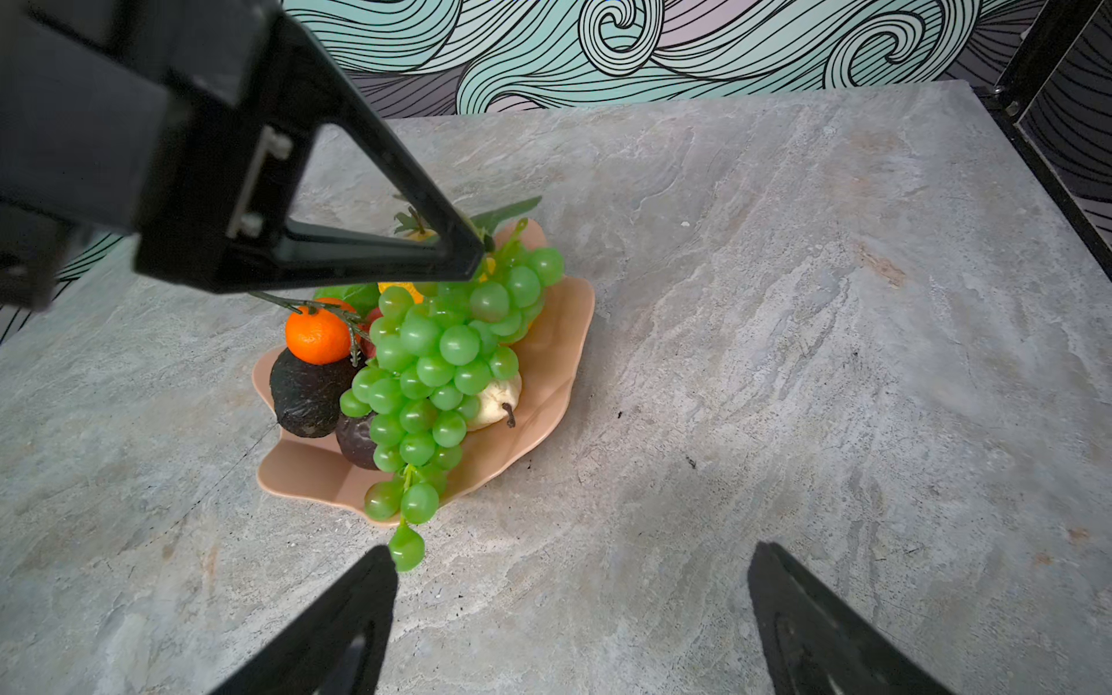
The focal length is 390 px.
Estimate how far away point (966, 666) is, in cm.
19.3
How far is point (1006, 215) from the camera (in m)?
0.346
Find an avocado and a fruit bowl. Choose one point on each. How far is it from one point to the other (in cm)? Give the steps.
Avocado: pixel (353, 438), depth ≈ 24.1 cm
Fruit bowl: pixel (307, 469), depth ≈ 25.2 cm
Offset across the image ≈ 4.2 cm
Depth offset = 25.2 - 24.1 = 1.1 cm
Distance = √(offset across the image² + depth offset²) = √(4.2² + 1.1²) = 4.3 cm
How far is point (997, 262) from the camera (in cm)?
32.1
